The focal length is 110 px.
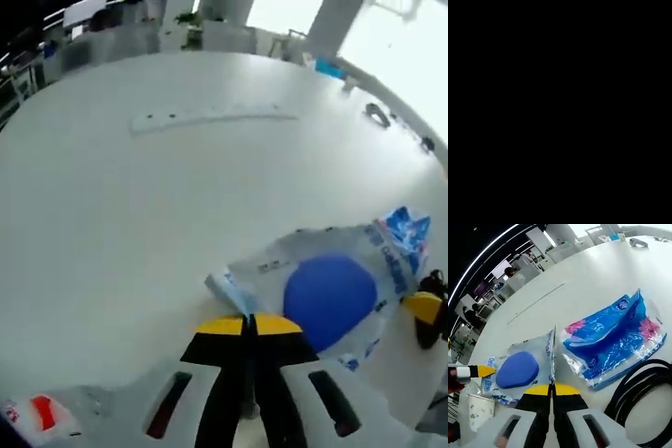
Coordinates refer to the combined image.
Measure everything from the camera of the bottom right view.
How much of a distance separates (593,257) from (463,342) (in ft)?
17.422

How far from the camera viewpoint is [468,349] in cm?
338.0

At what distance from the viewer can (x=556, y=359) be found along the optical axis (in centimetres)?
16.7

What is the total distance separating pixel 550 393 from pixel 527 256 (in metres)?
2.855

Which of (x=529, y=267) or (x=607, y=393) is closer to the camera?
(x=607, y=393)

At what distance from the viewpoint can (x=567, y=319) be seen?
215 mm

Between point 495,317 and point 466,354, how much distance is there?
452.8 cm

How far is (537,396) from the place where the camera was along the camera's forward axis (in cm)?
8.3

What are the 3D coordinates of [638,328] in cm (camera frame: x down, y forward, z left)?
(-1.1, 11.4, -10.7)

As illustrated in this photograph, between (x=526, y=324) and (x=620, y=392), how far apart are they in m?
0.287

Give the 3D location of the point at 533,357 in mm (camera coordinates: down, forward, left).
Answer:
(38, 183, 47)

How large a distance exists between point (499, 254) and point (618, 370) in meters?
5.901

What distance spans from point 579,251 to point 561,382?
162.8 centimetres

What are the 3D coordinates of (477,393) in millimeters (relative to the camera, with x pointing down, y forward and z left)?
(180, 213, 251)

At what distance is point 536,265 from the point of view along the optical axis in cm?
234.6

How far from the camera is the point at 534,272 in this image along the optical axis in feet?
4.254

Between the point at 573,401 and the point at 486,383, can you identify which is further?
the point at 486,383

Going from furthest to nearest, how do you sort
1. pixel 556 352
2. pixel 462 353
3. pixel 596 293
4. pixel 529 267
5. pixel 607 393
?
pixel 462 353
pixel 529 267
pixel 596 293
pixel 556 352
pixel 607 393

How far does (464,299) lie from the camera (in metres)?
3.534

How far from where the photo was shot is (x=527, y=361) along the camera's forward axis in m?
0.182

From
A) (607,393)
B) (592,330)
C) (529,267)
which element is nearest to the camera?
(607,393)

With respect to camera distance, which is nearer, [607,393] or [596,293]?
[607,393]

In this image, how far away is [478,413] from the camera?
108mm
